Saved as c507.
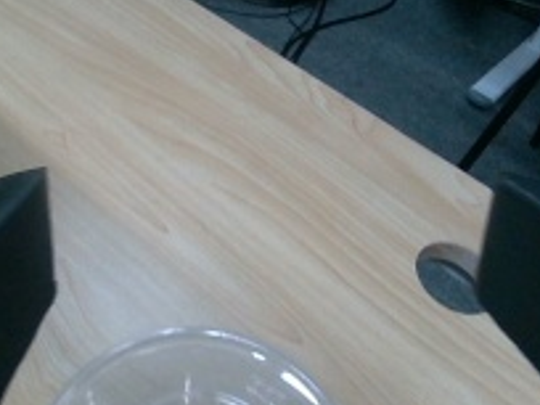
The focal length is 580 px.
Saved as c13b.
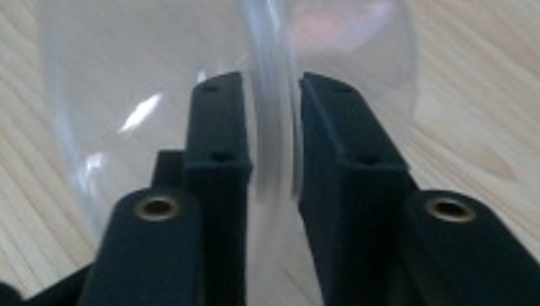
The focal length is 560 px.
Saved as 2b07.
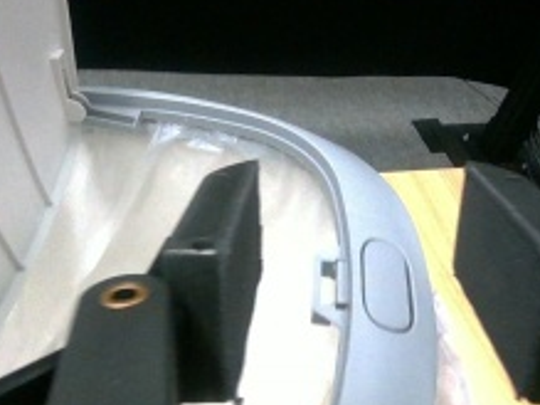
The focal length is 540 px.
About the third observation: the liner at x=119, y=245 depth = 323mm
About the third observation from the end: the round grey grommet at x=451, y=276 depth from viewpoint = 380mm
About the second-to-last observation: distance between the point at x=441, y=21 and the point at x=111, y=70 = 153mm
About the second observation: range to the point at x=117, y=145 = 190mm
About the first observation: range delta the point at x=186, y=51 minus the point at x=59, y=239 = 135mm
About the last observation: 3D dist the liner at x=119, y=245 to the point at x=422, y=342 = 194mm
